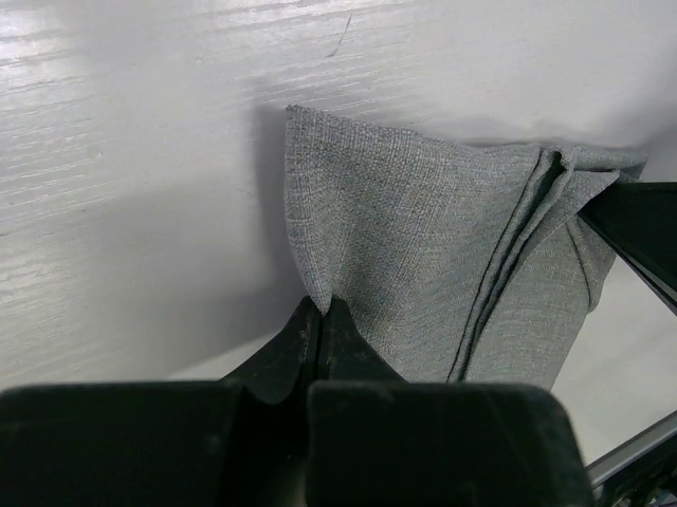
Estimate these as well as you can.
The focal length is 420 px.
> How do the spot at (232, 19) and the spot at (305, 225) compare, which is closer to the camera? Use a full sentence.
Measured from the camera, the closer of the spot at (232, 19) and the spot at (305, 225) is the spot at (232, 19).
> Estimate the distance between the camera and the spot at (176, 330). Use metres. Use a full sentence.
Relative to the camera, the spot at (176, 330) sits at a depth of 0.133 metres.
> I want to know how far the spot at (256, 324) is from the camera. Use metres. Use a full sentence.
Looking through the camera, the spot at (256, 324) is about 0.145 metres away.
